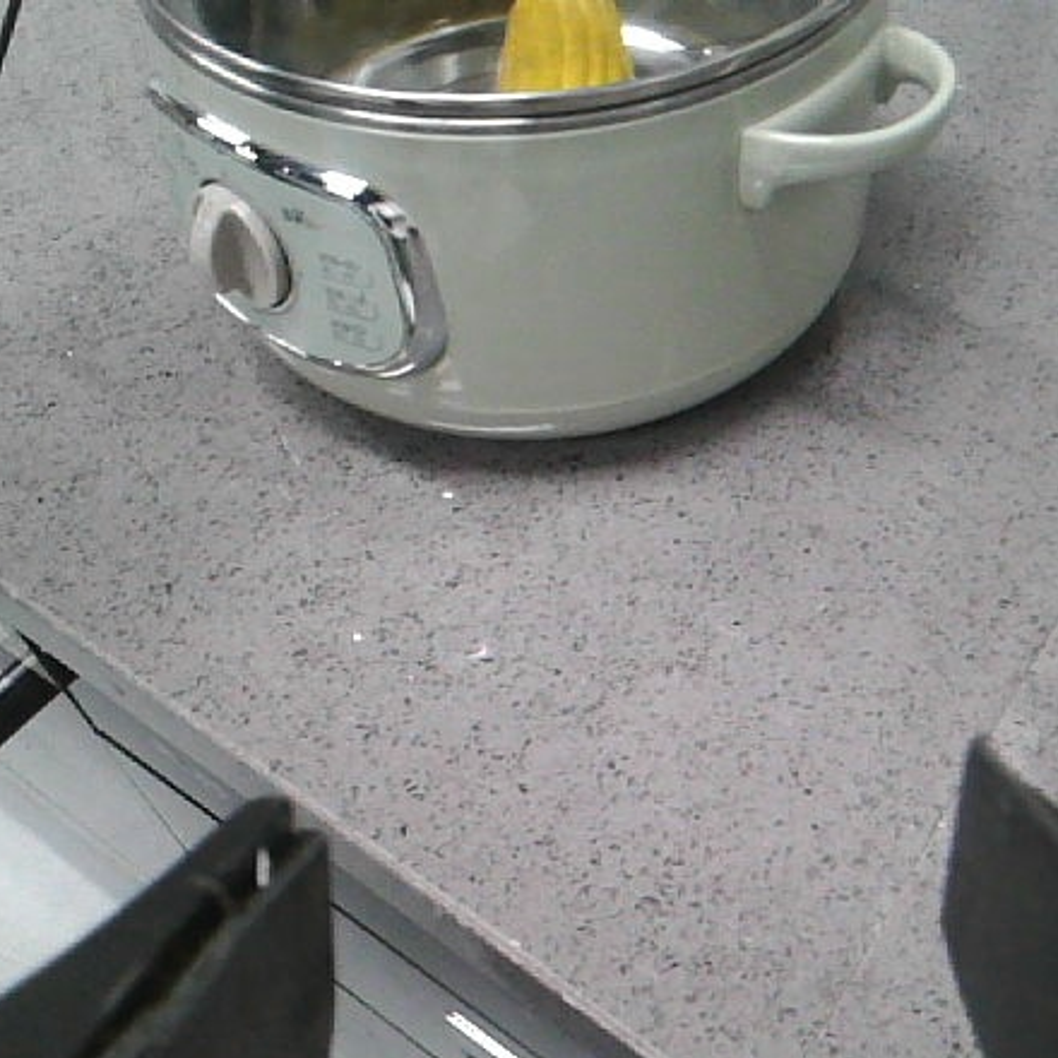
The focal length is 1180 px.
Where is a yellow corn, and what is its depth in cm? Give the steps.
Position in the image: (559, 42)
Endpoints: (506, 45), (623, 45)
Size in the image = 623 - 506 = 117 px
True size: about 4.2 cm
Distance from the camera = focal length * true size / size in the image = 1180 * 4.2 / 117 = 42.4 cm
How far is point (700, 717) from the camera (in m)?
0.352
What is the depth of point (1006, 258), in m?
0.478
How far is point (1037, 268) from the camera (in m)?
0.473
